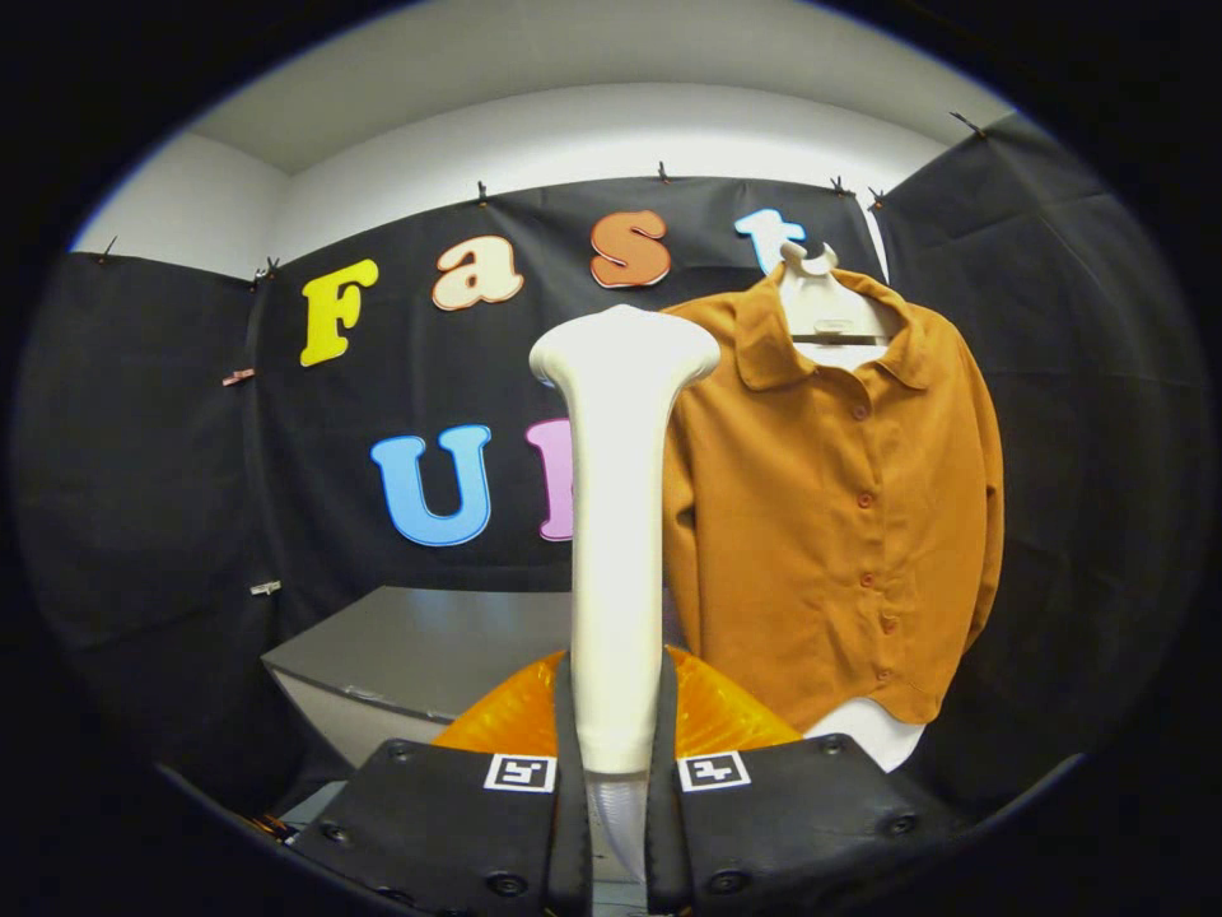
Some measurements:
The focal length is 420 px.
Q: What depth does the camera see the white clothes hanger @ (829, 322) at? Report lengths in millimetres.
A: ~396mm.
